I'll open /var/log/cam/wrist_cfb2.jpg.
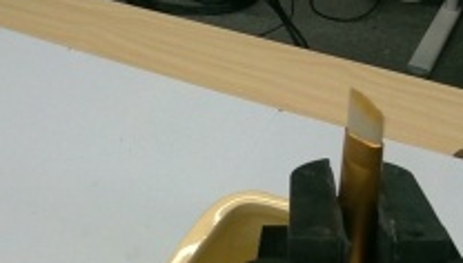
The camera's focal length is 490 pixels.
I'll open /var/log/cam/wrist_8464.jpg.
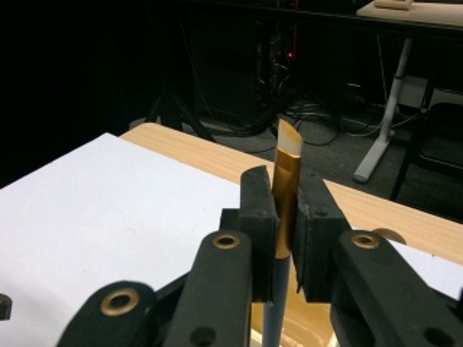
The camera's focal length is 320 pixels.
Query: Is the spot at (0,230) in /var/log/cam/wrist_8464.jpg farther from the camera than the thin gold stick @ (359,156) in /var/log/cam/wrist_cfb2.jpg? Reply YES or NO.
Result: YES
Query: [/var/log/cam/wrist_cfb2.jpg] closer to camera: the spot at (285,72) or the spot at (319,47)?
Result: the spot at (285,72)
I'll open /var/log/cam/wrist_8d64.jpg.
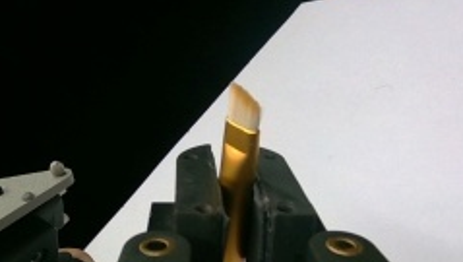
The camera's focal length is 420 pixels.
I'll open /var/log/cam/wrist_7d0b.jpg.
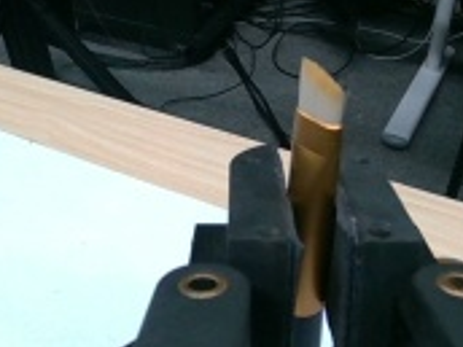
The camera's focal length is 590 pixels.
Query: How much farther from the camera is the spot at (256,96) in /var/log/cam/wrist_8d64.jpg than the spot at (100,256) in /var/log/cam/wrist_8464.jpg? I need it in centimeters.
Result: 9.3cm
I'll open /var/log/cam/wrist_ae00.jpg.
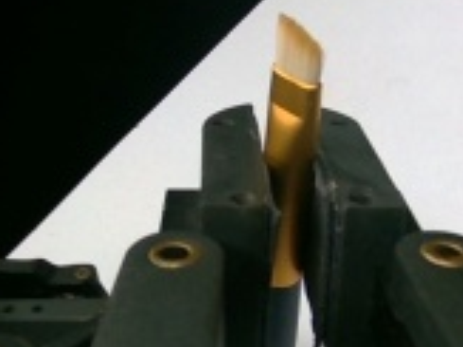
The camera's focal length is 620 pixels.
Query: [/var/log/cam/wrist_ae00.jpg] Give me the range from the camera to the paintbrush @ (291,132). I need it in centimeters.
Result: 9.0cm
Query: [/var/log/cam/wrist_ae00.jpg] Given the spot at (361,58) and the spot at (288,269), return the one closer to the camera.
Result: the spot at (288,269)
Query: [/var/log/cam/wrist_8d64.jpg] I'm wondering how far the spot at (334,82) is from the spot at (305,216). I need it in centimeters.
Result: 34.8cm
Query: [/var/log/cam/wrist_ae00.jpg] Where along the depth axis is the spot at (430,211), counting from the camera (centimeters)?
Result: 29.1cm
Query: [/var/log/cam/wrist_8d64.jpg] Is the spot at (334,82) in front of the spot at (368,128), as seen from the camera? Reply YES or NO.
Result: NO
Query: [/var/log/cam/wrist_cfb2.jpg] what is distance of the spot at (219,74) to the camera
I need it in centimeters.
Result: 42.5cm
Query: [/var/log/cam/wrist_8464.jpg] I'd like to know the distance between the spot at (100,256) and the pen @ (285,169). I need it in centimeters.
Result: 37.7cm
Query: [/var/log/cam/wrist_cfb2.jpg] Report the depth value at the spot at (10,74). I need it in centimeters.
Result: 42.0cm
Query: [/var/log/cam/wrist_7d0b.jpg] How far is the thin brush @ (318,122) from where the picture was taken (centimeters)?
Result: 8.7cm
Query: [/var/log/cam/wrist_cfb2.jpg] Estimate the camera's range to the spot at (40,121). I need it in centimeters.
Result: 37.5cm
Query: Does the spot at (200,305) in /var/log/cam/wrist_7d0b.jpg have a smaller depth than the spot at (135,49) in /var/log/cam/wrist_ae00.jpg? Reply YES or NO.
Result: YES
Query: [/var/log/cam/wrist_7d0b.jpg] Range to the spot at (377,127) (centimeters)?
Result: 153.7cm
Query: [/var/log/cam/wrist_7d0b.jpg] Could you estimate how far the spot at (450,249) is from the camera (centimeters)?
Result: 41.8cm
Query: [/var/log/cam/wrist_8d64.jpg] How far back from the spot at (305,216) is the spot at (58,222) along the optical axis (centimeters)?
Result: 9.3cm
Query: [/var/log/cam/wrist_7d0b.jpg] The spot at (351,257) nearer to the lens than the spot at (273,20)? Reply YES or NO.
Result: YES
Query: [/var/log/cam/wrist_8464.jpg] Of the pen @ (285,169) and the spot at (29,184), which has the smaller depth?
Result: the pen @ (285,169)
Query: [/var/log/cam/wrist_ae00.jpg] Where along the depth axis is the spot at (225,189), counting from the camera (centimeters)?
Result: 8.1cm
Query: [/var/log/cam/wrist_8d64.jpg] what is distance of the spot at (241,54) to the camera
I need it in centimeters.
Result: 145.2cm
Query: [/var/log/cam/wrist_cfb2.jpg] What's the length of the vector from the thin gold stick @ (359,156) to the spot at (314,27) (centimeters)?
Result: 157.1cm
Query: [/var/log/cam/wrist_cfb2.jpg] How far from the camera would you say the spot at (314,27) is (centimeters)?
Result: 159.7cm
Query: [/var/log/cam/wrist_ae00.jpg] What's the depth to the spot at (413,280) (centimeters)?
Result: 6.7cm
